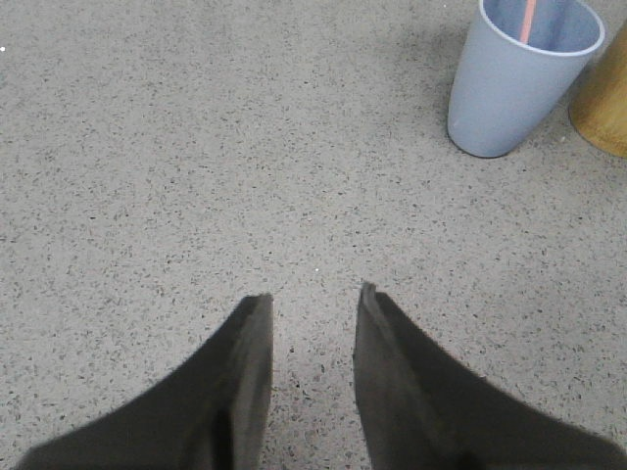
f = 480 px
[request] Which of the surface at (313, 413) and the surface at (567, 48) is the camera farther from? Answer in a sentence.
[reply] It would be the surface at (567, 48).
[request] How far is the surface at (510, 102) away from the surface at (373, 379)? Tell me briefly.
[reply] Roughly 25.9 cm.
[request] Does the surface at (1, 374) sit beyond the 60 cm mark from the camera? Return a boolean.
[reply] False
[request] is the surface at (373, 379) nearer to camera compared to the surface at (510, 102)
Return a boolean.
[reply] True
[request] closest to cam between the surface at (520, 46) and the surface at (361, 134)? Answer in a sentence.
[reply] The surface at (520, 46) is nearer the lens.
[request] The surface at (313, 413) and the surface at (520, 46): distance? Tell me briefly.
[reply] Estimated: 23.5 cm.
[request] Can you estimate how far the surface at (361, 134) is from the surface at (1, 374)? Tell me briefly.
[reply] roughly 27.7 cm
